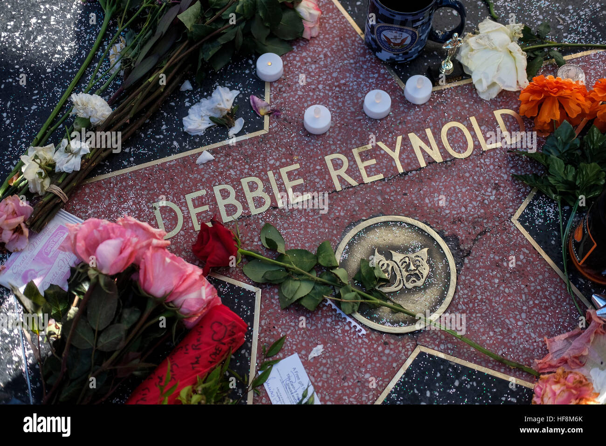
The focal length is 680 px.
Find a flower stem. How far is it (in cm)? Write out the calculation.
Location: (395, 309)
Opposite edges: (240, 248), (538, 374)
Apparent size = √((538 − 240)² + (374 − 248)²) = 324 px
Physical size ≈ 42.0 cm
Depth = focal length × physical size ÷ apparent size = 680 × 42.0 ÷ 324 = 88.1 cm
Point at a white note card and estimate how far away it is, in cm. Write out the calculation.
Location: (289, 382)
Opposite edges: (279, 361), (298, 401)
Apparent size = √((298 − 279)² + (401 − 361)²) = 44 px
Physical size ≈ 5.8 cm
Depth = focal length × physical size ÷ apparent size = 680 × 5.8 ÷ 44 = 89.6 cm
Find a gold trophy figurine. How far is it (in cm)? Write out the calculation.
Location: (450, 53)
Opposite edges: (444, 73), (456, 32)
Apparent size = √((456 − 444)² + (73 − 32)²) = 43 px
Physical size ≈ 6.1 cm
Depth = focal length × physical size ÷ apparent size = 680 × 6.1 ÷ 43 = 96.5 cm
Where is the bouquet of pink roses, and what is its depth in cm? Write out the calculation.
Location: (113, 308)
Opposite edges: (44, 402), (166, 240)
Apparent size = √((166 − 44)² + (402 − 240)²) = 203 px
Physical size ≈ 23.8 cm
Depth = focal length × physical size ÷ apparent size = 680 × 23.8 ÷ 203 = 79.7 cm
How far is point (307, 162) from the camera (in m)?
0.978
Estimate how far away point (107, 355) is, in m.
0.812
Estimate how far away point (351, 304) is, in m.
0.888
